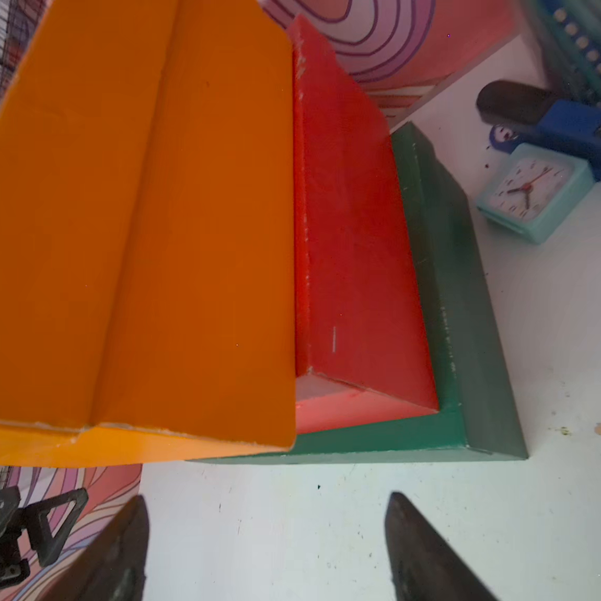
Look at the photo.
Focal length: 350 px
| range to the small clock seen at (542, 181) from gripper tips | 0.34 meters |
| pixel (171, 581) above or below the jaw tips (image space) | below |
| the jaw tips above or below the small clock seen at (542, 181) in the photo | below |
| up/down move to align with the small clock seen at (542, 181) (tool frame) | up 0.05 meters |
